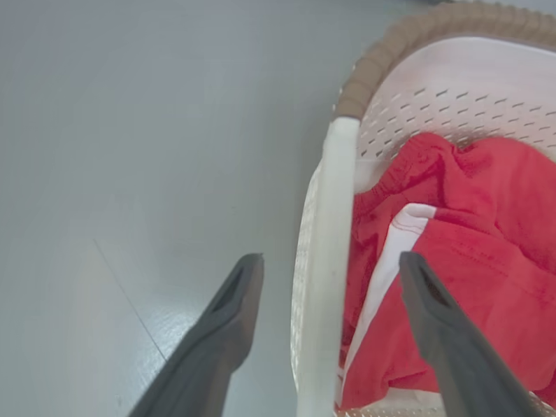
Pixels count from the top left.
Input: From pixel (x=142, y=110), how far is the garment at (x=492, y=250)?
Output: 23.9 centimetres.
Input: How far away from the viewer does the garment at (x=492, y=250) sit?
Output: 17.4 centimetres.
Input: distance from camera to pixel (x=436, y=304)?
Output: 7.4 centimetres.
